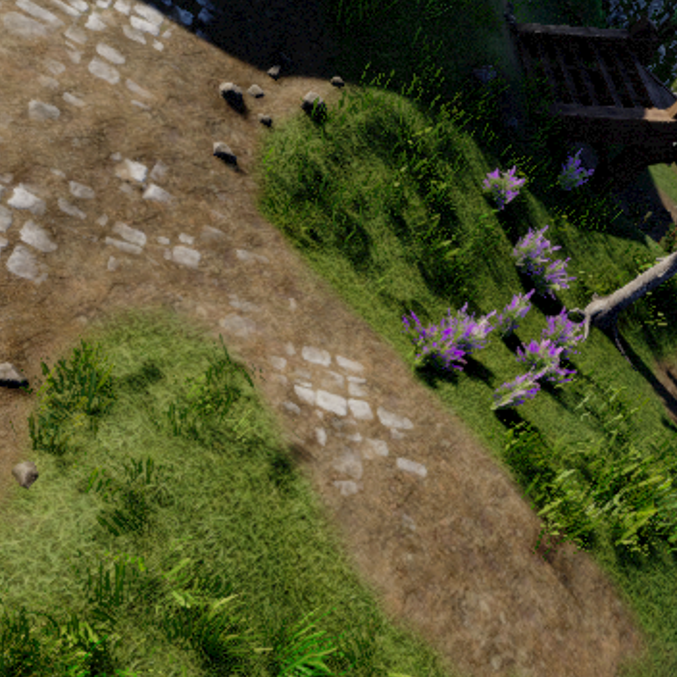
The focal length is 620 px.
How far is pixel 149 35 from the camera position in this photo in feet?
26.9

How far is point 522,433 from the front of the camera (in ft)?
22.1

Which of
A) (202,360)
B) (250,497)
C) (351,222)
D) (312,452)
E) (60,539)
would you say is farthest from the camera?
(351,222)

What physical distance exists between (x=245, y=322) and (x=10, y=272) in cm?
215

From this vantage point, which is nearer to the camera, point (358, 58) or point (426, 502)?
point (426, 502)

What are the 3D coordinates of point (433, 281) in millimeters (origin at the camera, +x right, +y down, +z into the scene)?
(1327, -707, 8602)

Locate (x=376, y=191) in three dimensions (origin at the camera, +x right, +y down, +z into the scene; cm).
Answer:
(53, -187, 861)

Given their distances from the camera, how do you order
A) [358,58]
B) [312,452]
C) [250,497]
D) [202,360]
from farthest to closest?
[358,58], [202,360], [312,452], [250,497]

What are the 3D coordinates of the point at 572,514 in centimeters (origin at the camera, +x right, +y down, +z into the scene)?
(254, 192, 632)

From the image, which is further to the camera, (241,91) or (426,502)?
(241,91)

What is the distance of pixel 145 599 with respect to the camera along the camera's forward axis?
413 centimetres

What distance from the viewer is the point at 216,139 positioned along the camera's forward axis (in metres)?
7.97

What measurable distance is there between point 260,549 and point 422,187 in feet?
19.9

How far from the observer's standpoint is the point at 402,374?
277 inches

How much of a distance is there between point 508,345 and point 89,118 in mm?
5733

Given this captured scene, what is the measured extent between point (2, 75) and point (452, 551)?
253 inches

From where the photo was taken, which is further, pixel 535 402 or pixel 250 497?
pixel 535 402

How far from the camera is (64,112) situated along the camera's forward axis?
6.93 m

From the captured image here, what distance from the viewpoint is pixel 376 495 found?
218 inches

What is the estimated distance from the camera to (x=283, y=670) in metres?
4.16

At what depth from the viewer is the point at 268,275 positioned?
7.24m

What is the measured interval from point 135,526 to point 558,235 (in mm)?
8773

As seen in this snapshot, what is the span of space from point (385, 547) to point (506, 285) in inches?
213
